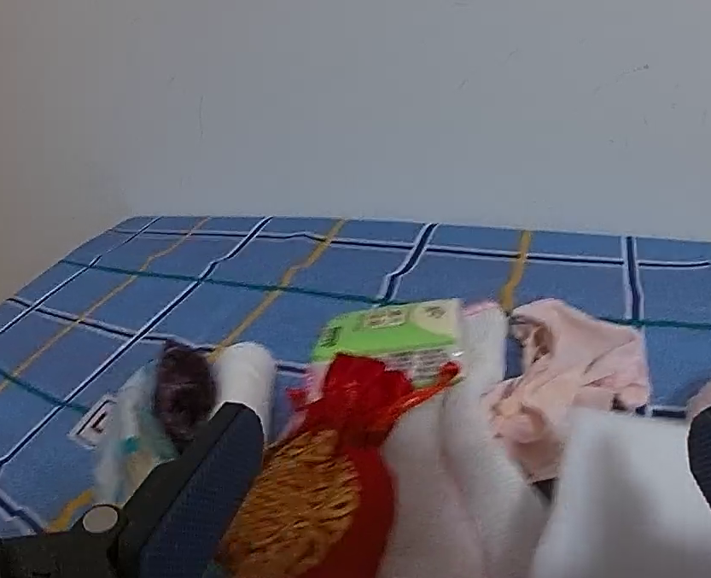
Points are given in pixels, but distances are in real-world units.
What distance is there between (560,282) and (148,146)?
46.5cm

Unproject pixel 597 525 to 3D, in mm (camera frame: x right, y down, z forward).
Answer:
(69, 73, 135)

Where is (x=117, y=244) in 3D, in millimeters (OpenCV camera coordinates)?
(-271, -45, 549)

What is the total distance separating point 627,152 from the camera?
35.2cm

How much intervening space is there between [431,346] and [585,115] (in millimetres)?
243

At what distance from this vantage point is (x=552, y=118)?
1.198ft

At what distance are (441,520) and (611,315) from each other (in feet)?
0.65

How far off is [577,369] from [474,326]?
5.8cm

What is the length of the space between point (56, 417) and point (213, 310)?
0.481ft

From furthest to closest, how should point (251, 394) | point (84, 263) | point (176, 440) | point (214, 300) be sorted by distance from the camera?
1. point (84, 263)
2. point (214, 300)
3. point (251, 394)
4. point (176, 440)

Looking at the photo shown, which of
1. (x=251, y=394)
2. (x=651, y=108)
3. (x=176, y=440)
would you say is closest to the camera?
(x=176, y=440)

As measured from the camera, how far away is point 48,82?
57.8 centimetres

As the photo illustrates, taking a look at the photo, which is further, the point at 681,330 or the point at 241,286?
the point at 241,286

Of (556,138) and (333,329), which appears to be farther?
(556,138)

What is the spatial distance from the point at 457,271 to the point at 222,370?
19.0cm

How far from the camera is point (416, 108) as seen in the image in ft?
1.34

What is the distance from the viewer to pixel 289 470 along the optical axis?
17.9 centimetres

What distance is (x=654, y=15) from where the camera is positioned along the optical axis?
291 mm

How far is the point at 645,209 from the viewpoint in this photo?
36.9 centimetres

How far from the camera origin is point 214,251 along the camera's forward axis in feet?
1.58

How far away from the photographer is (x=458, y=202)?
1.427 feet

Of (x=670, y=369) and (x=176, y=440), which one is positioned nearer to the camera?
(x=176, y=440)

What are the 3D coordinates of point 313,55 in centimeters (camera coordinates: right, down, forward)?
(-4.3, -19.8, 42.1)
